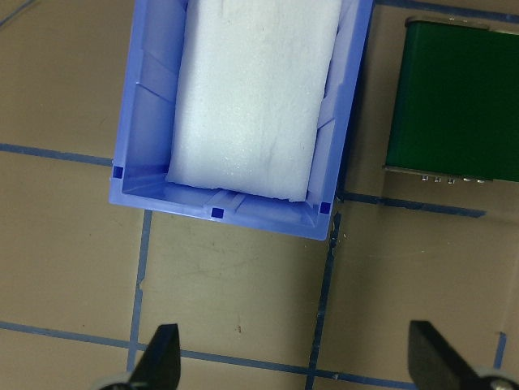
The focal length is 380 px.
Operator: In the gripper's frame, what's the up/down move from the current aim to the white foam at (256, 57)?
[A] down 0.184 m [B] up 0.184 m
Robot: [B]
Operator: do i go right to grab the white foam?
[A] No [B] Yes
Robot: [A]
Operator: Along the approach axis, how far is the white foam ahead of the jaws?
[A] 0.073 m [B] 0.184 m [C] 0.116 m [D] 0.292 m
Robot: [D]
